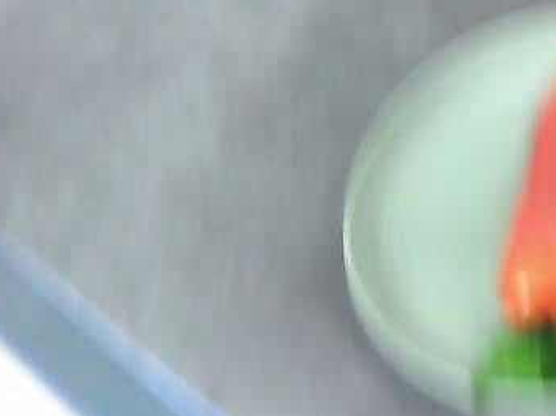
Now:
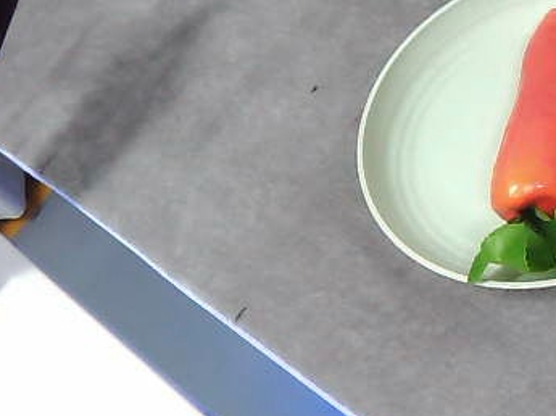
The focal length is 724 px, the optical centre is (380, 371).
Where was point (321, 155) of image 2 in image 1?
[303, 222]
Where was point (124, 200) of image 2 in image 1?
[84, 265]
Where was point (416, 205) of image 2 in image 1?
[411, 288]
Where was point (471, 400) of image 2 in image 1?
out of view
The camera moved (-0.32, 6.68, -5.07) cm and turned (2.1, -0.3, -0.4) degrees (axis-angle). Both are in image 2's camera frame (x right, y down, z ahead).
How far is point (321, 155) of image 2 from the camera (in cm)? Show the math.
Same point in image 1: (303, 222)
Lens distortion: small
Corrected for the turn = (303, 222) rotated by (-2.1, 0.3, 0.4) degrees = (308, 249)
Shift in y = 249 - 155 = 94 px
Pixels from centre = 249 - 371 = -122 px
Depth = (focal length · move down - pixels from centre · move ahead) / shift = (724 · 6.68 - (-122) · (-5.07)) / 94 = (4836.32 - 618.54) / 94 = 4217.78 / 94 = 44.9 cm
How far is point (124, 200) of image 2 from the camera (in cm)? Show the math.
Same point in image 1: (84, 265)
Lens distortion: small
Corrected for the turn = (84, 265) rotated by (-2.1, 0.3, 0.4) degrees = (90, 290)
Shift in y = 290 - 200 = 90 px
Pixels from centre = 290 - 371 = -81 px
Depth = (focal length · move down - pixels from centre · move ahead) / shift = (724 · 6.68 - (-81) · (-5.07)) / 90 = (4836.32 - 410.67) / 90 = 4425.65 / 90 = 49.2 cm
